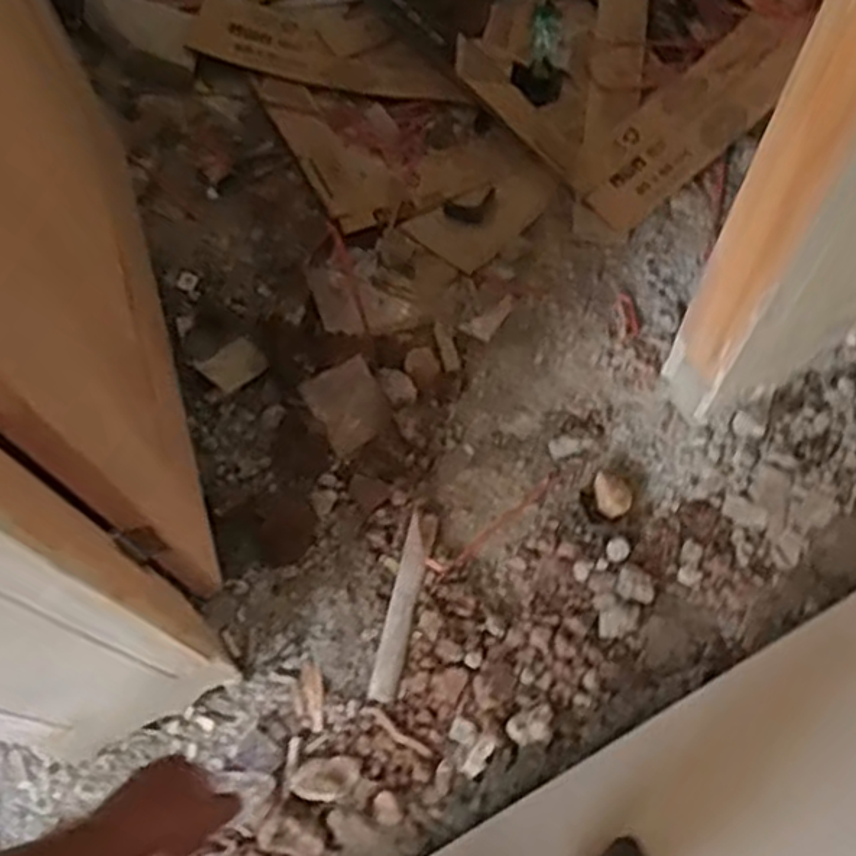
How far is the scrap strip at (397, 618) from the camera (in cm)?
138.9
